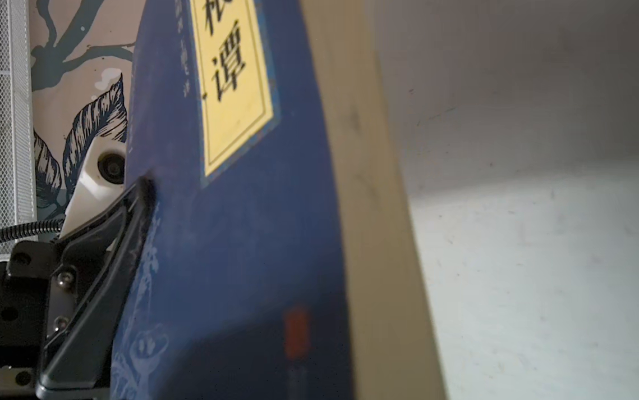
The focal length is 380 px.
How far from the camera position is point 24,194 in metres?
0.440

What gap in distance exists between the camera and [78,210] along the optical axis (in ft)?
0.654

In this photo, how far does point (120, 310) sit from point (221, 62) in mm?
93

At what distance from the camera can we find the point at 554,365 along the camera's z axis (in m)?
0.160

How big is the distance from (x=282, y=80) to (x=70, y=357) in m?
0.126

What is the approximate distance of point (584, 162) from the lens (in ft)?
0.477

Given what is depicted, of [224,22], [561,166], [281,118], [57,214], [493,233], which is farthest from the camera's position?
[57,214]

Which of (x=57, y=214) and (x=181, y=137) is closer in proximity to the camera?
(x=181, y=137)

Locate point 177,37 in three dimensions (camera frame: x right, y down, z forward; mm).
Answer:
(-48, -51, 120)

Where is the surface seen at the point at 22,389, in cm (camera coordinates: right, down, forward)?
(-12.0, 7.2, 13.2)

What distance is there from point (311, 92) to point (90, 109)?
57.5cm

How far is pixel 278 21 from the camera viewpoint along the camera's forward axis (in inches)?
3.05

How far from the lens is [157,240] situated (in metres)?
0.116

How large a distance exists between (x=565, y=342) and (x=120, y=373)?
157 mm

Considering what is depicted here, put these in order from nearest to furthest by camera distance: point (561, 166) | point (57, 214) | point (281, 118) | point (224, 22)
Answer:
point (281, 118), point (224, 22), point (561, 166), point (57, 214)

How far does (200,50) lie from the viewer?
0.345ft

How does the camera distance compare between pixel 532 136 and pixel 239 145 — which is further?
pixel 532 136

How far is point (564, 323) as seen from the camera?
0.156 metres

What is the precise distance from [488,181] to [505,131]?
0.84 inches

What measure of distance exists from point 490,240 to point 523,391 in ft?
0.190

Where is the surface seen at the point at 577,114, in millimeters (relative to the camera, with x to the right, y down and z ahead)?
(83, -26, 146)

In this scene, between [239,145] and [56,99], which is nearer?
[239,145]

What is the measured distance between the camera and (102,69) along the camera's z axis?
52.6 centimetres
